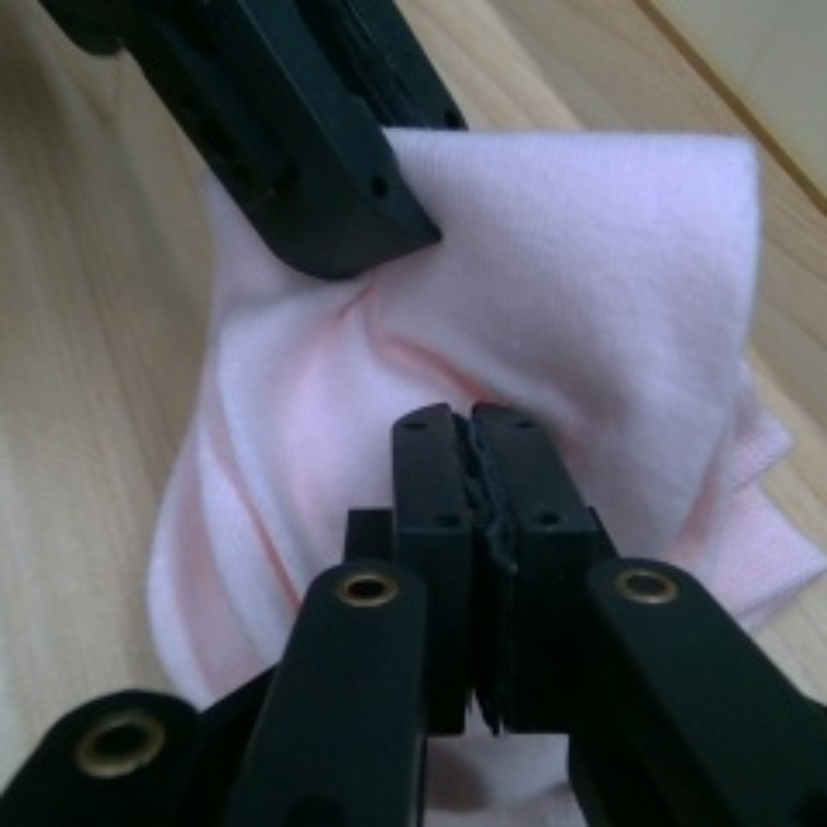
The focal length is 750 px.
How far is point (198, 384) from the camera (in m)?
0.13
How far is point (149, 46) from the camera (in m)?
0.09
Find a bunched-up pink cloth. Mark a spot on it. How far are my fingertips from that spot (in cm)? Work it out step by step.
Where the fingertips would meet: pixel (457, 457), depth ~ 11.2 cm
Bunched-up pink cloth: pixel (570, 315), depth ~ 8.6 cm
Forward = object depth - fingertip depth = 8.6 - 11.2 = -2.6 cm
Right of the fingertips ~ 1.1 cm
Down from the fingertips ~ -1.8 cm
Total distance = sqrt(forward**2 + right**2 + down**2) = sqrt((-2.6)**2 + 1.1**2 + (-1.8)**2) = 3.3 cm
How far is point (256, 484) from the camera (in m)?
0.10
